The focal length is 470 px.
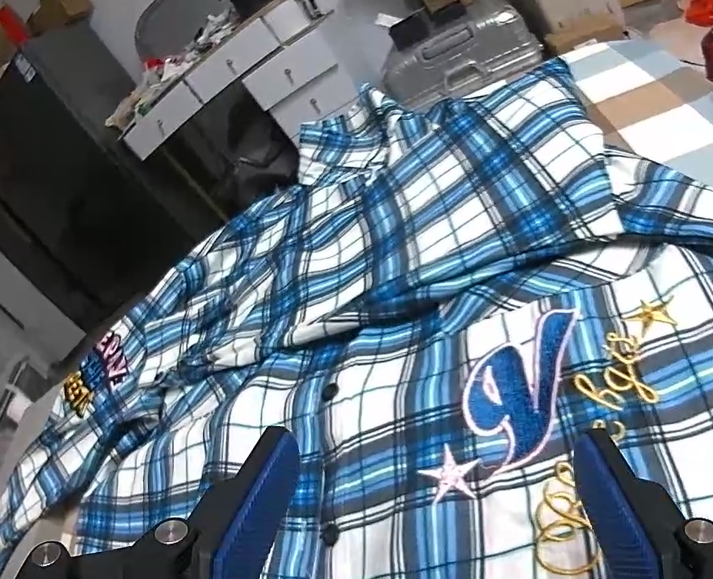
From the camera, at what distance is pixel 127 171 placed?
174.5 centimetres

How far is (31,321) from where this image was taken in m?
2.254

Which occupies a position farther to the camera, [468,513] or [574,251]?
[574,251]

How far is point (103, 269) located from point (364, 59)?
1.524 m

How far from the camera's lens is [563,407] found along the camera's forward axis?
0.576ft

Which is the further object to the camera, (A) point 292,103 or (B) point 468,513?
(A) point 292,103

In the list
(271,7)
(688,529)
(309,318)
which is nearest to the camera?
(688,529)

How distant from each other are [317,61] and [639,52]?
50.77 inches

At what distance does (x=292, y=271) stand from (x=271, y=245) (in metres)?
0.107

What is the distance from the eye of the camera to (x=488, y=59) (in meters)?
1.194

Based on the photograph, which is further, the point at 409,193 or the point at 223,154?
the point at 223,154

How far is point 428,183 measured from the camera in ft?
1.184

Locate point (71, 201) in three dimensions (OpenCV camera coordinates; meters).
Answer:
(-1.290, -0.395, 1.846)

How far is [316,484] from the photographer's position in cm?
22.9

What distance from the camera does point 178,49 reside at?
173.4 centimetres

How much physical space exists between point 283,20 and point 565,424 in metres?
1.598

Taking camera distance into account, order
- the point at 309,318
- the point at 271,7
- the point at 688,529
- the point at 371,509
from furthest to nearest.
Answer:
the point at 271,7 > the point at 309,318 > the point at 371,509 > the point at 688,529

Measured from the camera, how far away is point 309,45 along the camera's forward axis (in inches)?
56.41

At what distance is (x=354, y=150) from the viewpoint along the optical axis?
0.520 m

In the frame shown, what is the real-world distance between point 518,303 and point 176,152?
1.900 m

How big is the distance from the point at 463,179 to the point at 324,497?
23.2 cm

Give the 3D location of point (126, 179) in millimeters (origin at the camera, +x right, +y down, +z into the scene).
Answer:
(-956, -446, 1769)

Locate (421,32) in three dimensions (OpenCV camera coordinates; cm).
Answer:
(17.2, -80.4, 133.5)
